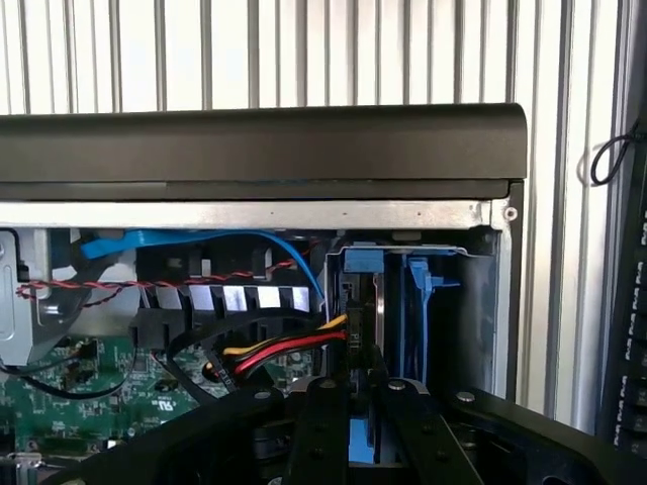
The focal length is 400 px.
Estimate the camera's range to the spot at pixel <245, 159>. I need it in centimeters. The camera is 15.5cm from the spot at pixel <245, 159>.
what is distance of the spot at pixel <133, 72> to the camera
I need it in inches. It's roughly 13.2in from the lens.
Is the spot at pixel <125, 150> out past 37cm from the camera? no
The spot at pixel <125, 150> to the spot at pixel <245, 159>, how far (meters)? Roughly 0.050m in a straight line.
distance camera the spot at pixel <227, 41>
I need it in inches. Looks like 12.9in.
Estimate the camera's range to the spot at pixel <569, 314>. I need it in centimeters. I'd say 31.8cm.
